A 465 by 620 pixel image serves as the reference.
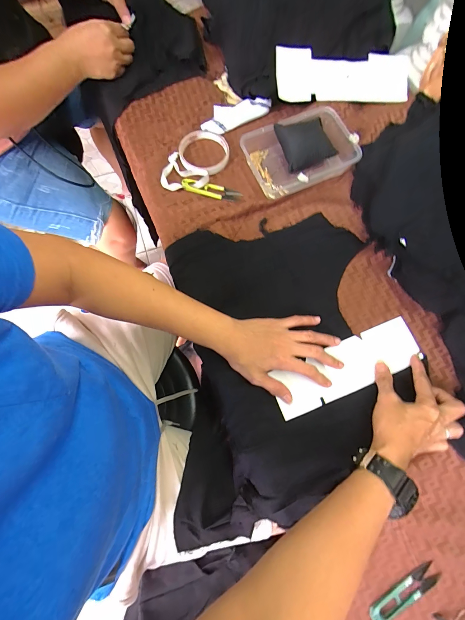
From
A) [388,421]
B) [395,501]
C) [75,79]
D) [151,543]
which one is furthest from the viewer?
[75,79]

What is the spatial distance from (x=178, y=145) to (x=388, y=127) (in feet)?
1.23

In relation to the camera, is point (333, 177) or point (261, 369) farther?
point (333, 177)

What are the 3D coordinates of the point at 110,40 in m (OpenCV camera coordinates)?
(-0.210, -0.462, 0.467)

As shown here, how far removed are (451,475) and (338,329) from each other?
24.7 cm

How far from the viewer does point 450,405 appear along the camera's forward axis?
36.4 cm

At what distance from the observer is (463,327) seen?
366mm

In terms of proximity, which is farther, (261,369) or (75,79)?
(75,79)

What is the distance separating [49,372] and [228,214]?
0.33 m

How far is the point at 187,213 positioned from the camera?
443 mm

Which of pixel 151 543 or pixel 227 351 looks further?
pixel 151 543

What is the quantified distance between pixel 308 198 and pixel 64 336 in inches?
18.73

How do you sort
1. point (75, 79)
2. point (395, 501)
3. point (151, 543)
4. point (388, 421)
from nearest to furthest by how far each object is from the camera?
point (395, 501) → point (388, 421) → point (151, 543) → point (75, 79)

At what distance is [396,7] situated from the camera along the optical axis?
0.57 meters

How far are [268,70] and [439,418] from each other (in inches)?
23.27

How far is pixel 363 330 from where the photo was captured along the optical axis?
42.1cm

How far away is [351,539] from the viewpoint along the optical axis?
0.25 meters

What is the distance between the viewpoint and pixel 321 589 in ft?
0.75

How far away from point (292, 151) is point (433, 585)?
0.63 meters

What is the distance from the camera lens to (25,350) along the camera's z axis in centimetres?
24.5

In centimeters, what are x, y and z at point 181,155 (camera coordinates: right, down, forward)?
(-8.7, -26.5, 46.6)

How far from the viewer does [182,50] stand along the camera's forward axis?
0.51 m

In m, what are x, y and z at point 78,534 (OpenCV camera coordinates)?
(-0.117, 0.171, 0.206)
